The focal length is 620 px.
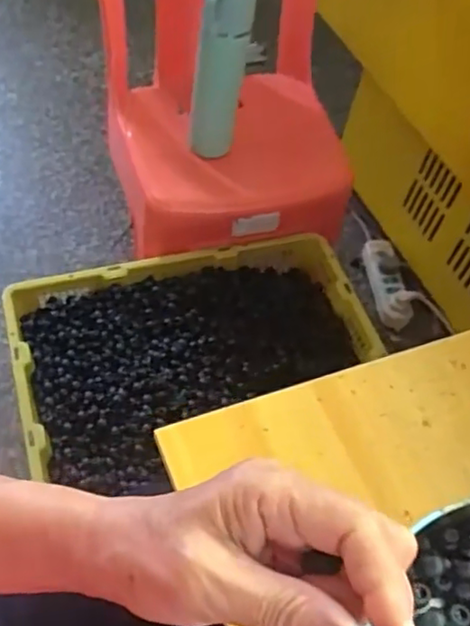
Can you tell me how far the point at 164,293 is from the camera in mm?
872

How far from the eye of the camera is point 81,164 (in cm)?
131.5

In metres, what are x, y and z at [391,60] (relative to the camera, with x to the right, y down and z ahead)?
(0.287, -0.462, 1.205)

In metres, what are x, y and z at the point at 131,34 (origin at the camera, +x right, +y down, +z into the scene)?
(-0.229, -0.607, 1.400)

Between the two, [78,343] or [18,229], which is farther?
[18,229]

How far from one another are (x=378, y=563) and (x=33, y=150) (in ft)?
4.321

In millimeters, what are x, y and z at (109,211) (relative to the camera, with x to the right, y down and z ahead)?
(-251, -201, 1242)

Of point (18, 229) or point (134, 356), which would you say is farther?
point (18, 229)

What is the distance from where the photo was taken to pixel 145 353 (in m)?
0.821

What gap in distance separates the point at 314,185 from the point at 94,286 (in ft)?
1.115

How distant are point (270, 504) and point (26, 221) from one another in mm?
1104

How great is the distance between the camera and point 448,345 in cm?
48.2

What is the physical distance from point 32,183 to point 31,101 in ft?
0.858

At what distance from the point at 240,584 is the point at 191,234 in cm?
73.4

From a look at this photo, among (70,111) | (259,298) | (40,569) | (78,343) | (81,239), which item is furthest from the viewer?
(70,111)

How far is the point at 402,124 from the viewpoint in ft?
4.127

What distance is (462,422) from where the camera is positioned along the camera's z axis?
452mm

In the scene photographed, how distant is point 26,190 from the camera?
4.083 ft

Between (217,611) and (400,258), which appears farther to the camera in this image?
(400,258)

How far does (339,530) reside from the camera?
0.209m

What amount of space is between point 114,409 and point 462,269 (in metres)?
0.652

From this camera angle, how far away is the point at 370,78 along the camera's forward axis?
1241mm

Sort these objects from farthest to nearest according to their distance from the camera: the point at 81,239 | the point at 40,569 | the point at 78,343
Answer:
the point at 81,239, the point at 78,343, the point at 40,569
